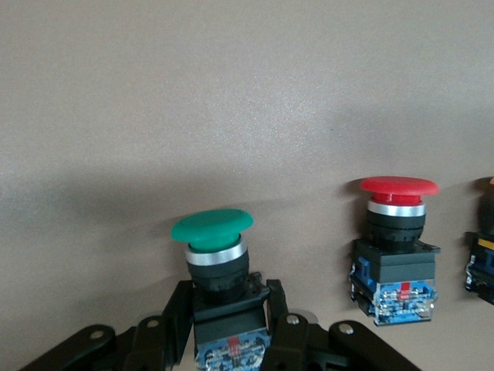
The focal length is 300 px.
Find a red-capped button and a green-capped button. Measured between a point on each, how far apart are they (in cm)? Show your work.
Red-capped button: pixel (398, 191), depth ≈ 14.7 cm
Green-capped button: pixel (211, 231), depth ≈ 12.8 cm
Offset in the image plane ≈ 9.1 cm
Depth offset = 14.7 − 12.8 = 1.9 cm
Total distance = √(offset in the image plane² + depth offset²) = √(9.1² + 1.9²) = 9.3 cm
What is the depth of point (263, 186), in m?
0.17
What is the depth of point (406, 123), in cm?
17.6
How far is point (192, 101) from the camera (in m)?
0.16
